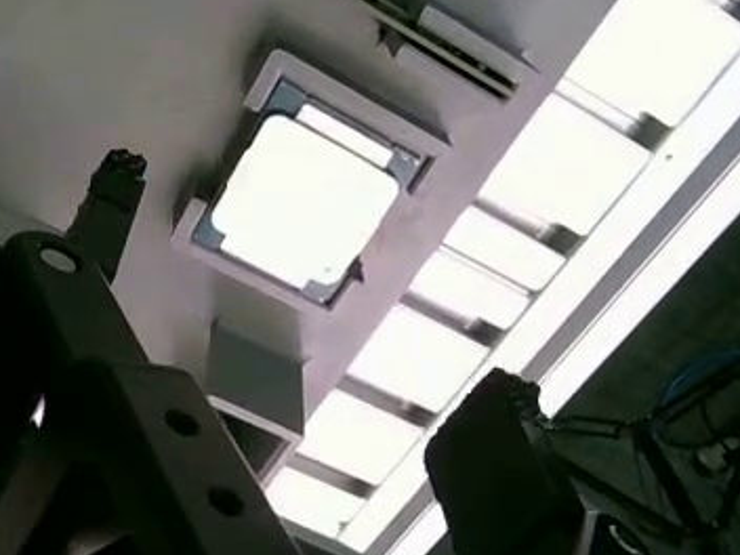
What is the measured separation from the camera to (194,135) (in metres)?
0.241

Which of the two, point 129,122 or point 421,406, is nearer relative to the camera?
point 129,122

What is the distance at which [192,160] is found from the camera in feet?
0.801

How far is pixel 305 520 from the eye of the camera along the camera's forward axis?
0.325 metres

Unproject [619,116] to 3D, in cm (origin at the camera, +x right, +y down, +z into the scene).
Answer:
(7.1, -4.6, 26.1)

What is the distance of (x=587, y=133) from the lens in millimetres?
261

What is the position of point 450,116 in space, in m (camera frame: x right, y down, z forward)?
(0.022, -0.045, 0.246)

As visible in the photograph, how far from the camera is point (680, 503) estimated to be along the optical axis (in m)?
1.104

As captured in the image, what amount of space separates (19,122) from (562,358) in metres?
0.193

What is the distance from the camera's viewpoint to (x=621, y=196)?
10.71 inches

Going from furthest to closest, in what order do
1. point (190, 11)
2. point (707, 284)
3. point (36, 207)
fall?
point (707, 284) > point (36, 207) > point (190, 11)

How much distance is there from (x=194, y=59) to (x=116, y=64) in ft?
0.071

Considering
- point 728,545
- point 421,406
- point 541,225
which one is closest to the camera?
point 541,225

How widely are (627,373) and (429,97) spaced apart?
3.922ft

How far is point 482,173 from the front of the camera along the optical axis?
0.838 feet

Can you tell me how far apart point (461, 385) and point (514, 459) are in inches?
6.49

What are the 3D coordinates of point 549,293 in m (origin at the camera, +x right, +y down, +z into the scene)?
(0.058, 0.006, 0.286)

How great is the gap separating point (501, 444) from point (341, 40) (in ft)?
0.438

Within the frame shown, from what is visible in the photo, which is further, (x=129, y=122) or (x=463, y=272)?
(x=463, y=272)

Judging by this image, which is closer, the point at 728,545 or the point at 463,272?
the point at 463,272

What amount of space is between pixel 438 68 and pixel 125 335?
138mm

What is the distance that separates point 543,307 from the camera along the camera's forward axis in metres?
0.289

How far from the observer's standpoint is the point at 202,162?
245 millimetres
